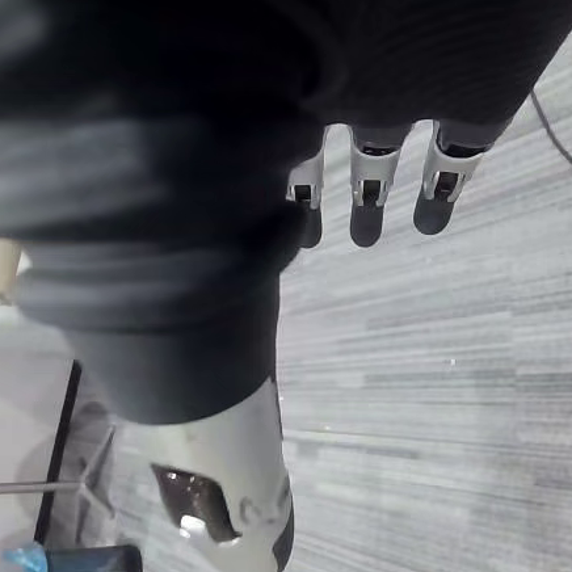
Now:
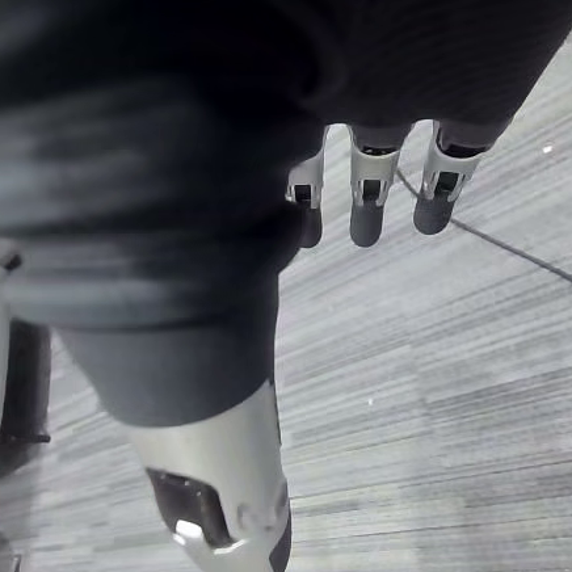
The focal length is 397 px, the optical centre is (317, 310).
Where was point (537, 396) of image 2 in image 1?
out of view
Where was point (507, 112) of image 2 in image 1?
on the gripper
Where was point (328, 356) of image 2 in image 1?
[416, 308]
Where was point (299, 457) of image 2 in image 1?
[367, 398]
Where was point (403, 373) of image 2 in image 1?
[495, 339]
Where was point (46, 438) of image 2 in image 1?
hidden
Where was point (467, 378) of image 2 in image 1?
[569, 357]
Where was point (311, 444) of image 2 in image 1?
[382, 389]
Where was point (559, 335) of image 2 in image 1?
out of view
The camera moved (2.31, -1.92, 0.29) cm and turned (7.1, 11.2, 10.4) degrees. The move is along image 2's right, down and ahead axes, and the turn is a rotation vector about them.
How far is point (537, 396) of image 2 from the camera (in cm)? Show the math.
Match in image 1: out of view, so can't triangulate
Depth ~ 55.4 cm
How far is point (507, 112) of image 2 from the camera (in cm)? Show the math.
Match in image 1: it moves with the camera, so can't triangulate
Depth ~ 9.4 cm
